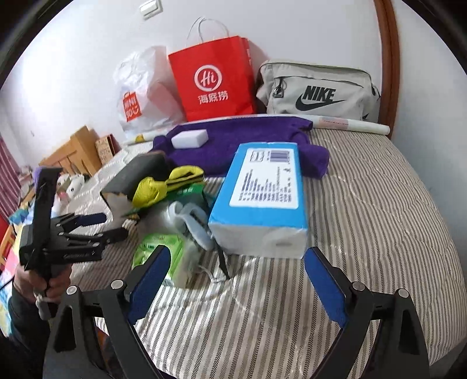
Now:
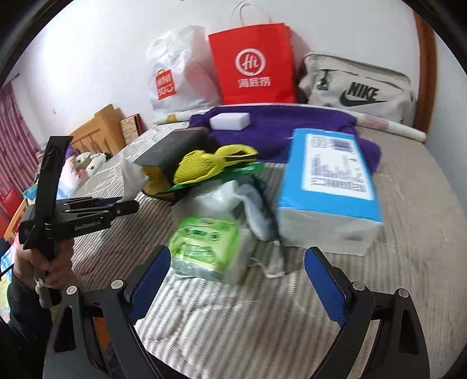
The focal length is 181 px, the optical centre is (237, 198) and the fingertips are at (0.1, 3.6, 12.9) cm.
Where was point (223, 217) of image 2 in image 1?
[173, 232]
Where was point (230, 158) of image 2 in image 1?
[174, 182]
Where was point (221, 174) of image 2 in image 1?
[167, 197]
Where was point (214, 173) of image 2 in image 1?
[160, 197]
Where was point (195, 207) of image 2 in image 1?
[152, 225]
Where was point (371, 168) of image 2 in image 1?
[316, 173]
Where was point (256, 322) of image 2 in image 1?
[206, 320]
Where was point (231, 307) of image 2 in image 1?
[184, 308]
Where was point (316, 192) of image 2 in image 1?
[241, 207]
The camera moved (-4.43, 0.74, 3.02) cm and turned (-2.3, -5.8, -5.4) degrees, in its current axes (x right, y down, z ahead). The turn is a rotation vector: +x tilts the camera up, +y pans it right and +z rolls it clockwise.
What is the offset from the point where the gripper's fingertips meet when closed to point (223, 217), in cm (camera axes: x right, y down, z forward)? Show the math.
In image 1: (173, 232)
Lens distortion: too large to triangulate
Depth by eye: about 17.4 cm
Right of the camera = (x - centre x) * depth / focal length = (223 - 237) * 17.4 / 181 = -1.3 cm
Down from the camera = (y - centre y) * depth / focal length = (217 - 198) * 17.4 / 181 = 1.8 cm
Offset = (right, down, depth) - fingertips = (-1.3, 1.8, 17.4) - (0.1, 3.6, 12.9) = (-1.4, -1.8, 4.5) cm
Between the fingers? no
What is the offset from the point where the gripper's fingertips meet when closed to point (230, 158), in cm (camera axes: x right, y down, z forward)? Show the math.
In image 1: (174, 182)
Lens distortion: too large to triangulate
Depth by eye: about 17.6 cm
Right of the camera = (x - centre x) * depth / focal length = (230 - 237) * 17.6 / 181 = -0.7 cm
Down from the camera = (y - centre y) * depth / focal length = (158 - 198) * 17.6 / 181 = -3.9 cm
Offset = (right, down, depth) - fingertips = (-0.7, -3.9, 17.6) - (0.1, 3.6, 12.9) = (-0.8, -7.5, 4.7) cm
Between the fingers? no
